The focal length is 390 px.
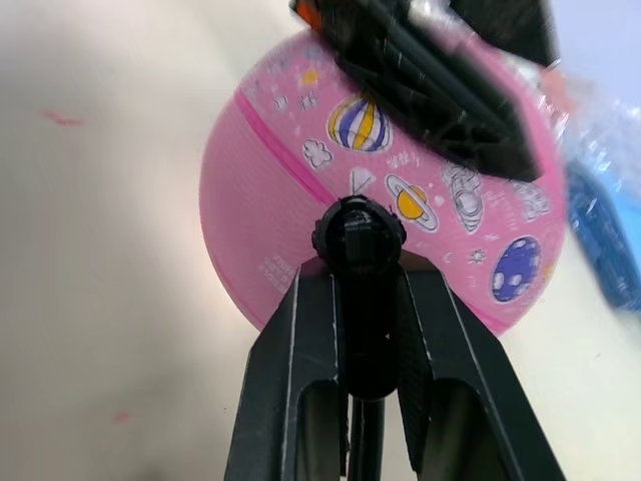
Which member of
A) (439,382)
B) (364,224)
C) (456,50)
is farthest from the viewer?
(456,50)

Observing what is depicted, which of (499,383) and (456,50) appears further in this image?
(456,50)

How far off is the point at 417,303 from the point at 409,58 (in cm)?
8.3

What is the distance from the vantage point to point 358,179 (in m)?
0.117

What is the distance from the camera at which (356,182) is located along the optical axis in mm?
117

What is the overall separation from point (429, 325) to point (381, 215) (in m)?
0.026

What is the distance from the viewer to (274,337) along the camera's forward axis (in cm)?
6.6

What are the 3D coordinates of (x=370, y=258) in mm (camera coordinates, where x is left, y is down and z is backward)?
(-11, 4, -80)

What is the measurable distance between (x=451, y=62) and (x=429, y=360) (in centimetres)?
9.9

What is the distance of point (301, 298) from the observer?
7.3 cm

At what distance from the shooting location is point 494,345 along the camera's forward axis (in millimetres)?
64

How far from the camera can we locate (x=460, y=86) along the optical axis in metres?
0.120

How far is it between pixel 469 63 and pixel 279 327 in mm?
106

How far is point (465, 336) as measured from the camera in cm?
6.4

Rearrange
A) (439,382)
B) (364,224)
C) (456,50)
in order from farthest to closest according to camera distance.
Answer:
(456,50) → (364,224) → (439,382)

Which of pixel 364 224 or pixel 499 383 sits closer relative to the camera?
pixel 499 383

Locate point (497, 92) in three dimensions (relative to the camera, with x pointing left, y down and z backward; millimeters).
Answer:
(-59, -47, -123)

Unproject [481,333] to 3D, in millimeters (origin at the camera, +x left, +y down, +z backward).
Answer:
(-28, 16, -65)

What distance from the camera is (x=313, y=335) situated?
6.5 centimetres

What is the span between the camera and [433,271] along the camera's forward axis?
0.079 metres

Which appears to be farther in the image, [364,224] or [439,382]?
[364,224]
